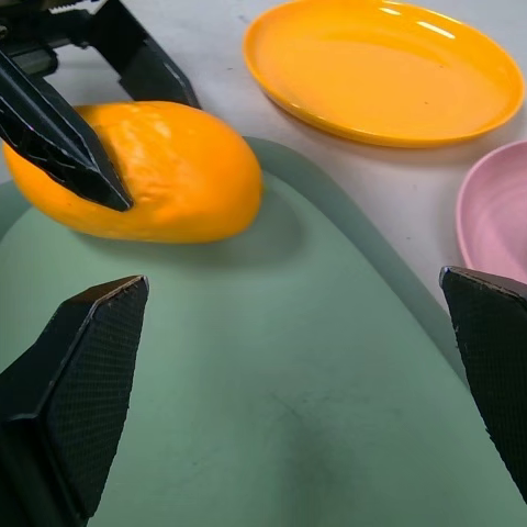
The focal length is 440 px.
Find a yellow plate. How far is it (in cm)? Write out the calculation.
Position in the image: (392, 74)
Endpoints: (243, 44), (522, 100)
Apparent span = √((522 - 243)² + (100 - 44)²) = 285 px
Real span ≈ 19.1 cm
Depth = focal length · real span / apparent span = 440 · 19.1 / 285 = 29.5 cm
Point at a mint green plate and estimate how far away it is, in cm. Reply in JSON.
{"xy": [296, 401], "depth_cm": 16.0}
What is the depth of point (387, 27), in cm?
35.5
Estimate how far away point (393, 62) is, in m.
0.332
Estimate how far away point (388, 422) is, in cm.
15.6
